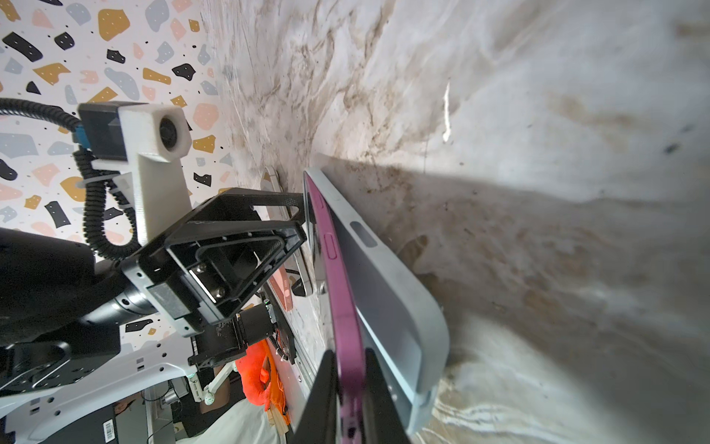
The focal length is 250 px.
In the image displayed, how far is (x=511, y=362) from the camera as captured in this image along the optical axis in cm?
8.9

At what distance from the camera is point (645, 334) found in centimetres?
5.8

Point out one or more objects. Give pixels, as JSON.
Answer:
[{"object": "pale grey case", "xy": [403, 307]}]

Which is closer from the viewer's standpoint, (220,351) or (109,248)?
(109,248)

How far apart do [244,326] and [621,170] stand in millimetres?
512

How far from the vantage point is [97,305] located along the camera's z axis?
0.181m

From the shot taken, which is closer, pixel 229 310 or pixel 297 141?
pixel 229 310

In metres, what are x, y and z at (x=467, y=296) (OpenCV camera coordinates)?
(0.047, 0.029, 0.099)

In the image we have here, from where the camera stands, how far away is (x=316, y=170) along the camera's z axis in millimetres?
176

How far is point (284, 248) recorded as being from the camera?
6.68 inches

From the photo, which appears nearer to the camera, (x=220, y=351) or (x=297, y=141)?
(x=297, y=141)

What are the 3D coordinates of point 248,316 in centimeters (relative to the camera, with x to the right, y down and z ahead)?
(-19.1, 16.9, 46.8)

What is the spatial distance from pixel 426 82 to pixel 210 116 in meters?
0.674

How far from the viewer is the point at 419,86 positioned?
0.097 m

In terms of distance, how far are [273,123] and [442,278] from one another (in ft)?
0.755

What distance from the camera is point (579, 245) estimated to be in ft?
0.214

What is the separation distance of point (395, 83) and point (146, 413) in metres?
1.155

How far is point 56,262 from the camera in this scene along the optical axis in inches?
6.34
